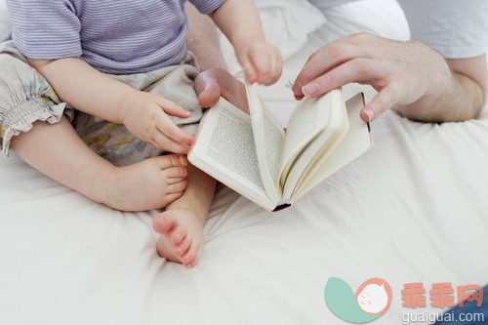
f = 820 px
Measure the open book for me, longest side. 21.0 cm
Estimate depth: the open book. 100.3 cm
